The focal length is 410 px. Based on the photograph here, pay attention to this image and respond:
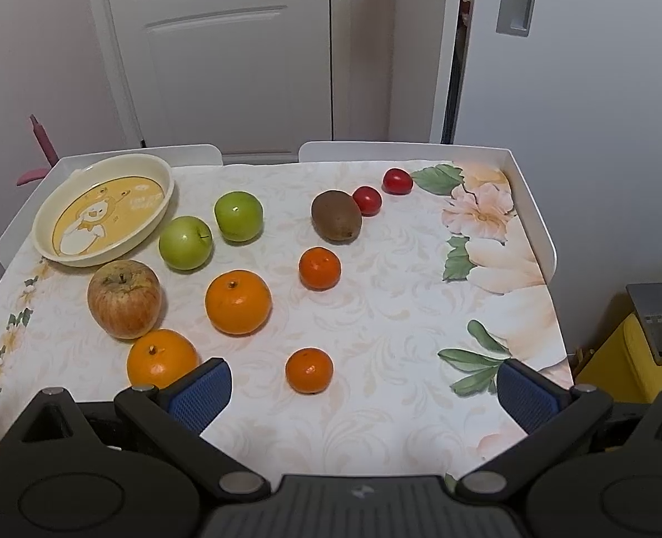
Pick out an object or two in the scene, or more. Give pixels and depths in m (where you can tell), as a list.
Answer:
- brown kiwi (337,216): 0.420 m
- worktop (401,311): 0.374 m
- cream plate (78,256)
- small mandarin (309,370): 0.309 m

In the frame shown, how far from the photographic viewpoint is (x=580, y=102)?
497 millimetres

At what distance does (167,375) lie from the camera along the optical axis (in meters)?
0.291

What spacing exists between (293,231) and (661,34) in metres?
0.605

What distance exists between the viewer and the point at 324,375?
0.311 meters

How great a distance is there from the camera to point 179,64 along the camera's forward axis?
49.39 inches

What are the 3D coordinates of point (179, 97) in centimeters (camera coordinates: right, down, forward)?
(-56.3, -62.2, 135.5)

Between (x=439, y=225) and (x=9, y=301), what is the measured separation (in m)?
0.522

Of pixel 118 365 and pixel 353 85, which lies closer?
pixel 118 365

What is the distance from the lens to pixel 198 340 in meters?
0.359

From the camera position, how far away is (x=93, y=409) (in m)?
0.082

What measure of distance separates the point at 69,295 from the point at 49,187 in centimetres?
22.0

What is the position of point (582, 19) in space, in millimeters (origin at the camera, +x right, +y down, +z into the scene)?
(329, -335, 400)

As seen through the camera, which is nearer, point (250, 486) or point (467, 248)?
point (250, 486)

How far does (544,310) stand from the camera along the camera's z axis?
0.359m

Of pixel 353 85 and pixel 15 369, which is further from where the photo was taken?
pixel 353 85

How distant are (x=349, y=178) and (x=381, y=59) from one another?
0.932 meters

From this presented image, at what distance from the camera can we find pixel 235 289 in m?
0.344
